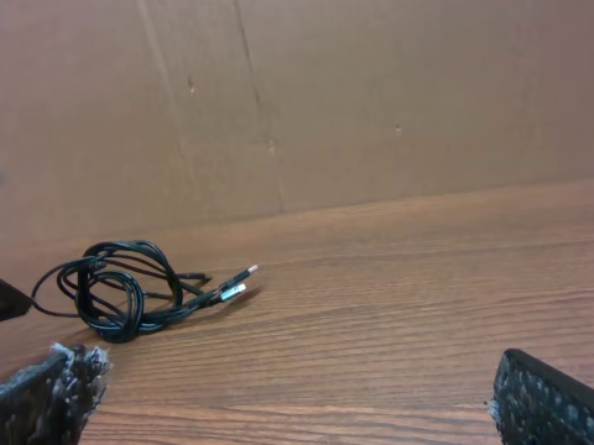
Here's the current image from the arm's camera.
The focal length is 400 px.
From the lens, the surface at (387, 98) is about 55.8 cm away.
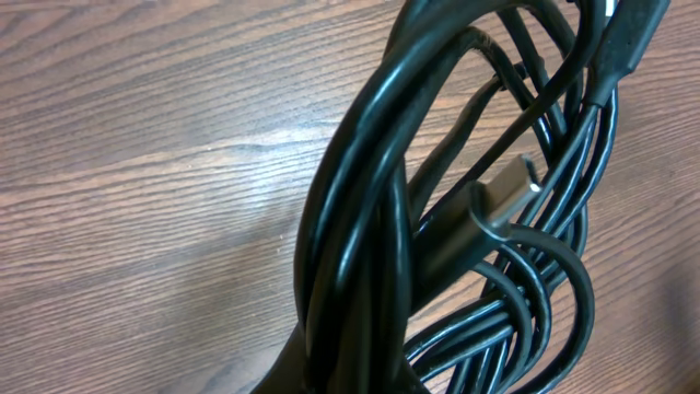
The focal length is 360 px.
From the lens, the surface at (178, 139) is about 26.9 cm away.
